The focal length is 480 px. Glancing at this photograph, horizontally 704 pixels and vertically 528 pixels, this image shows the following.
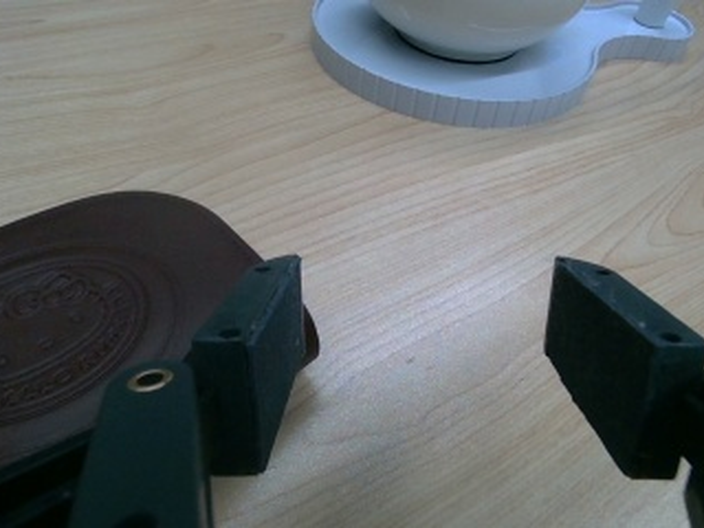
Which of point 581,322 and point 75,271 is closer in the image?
point 581,322

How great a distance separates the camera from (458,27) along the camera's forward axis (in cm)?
22.6

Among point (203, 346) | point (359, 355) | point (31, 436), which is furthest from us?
point (359, 355)

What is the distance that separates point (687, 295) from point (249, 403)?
178 mm

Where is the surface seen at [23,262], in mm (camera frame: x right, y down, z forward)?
(-85, 0, 129)

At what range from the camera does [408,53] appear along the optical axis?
25.4 centimetres

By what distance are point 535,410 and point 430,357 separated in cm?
3.6

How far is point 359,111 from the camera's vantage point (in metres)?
0.240

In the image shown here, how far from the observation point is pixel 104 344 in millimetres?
112

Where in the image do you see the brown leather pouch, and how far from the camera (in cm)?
(47, 331), 11.4 cm

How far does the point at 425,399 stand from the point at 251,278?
0.078 m

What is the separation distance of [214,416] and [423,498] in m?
0.078

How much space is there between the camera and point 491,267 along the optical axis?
0.179 m

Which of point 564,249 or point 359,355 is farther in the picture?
point 564,249

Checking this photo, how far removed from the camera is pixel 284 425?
0.136 m

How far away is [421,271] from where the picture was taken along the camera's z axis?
0.575ft

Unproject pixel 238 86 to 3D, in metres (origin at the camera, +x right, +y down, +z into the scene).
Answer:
(-0.057, -0.090, 0.246)

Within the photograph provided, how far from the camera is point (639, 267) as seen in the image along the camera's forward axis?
18.3 centimetres
